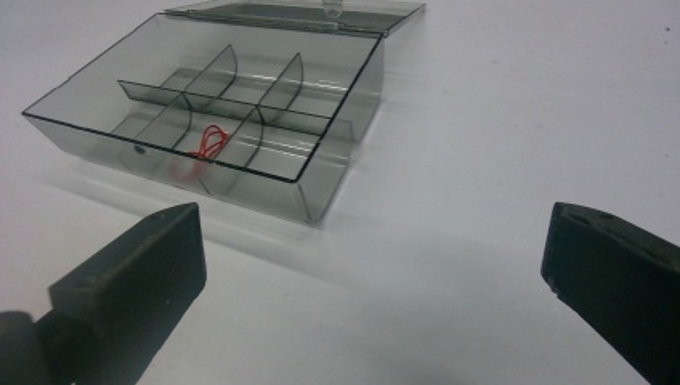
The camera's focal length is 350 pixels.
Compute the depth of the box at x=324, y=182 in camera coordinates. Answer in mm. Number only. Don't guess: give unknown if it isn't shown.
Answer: 176
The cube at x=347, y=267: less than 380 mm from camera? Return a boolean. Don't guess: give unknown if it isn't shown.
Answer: unknown
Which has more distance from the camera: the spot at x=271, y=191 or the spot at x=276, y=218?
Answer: spot at x=276, y=218
